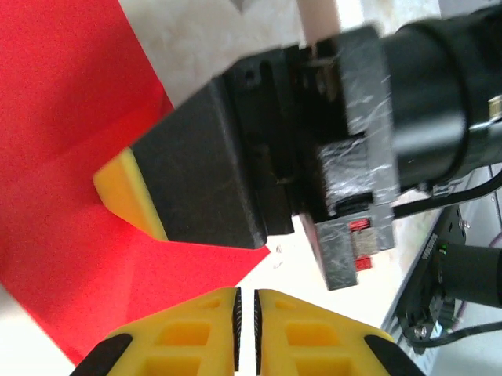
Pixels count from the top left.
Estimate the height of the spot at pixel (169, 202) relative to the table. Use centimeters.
4.5
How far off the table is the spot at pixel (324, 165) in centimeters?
9.7
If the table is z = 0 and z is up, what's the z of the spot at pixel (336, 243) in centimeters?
9.2
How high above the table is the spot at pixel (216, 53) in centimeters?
0.0
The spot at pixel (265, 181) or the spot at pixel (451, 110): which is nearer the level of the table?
spot at pixel (265, 181)
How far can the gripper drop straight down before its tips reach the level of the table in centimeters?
6.9
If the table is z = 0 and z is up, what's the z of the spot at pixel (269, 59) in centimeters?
7.7
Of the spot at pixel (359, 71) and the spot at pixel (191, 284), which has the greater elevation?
spot at pixel (359, 71)
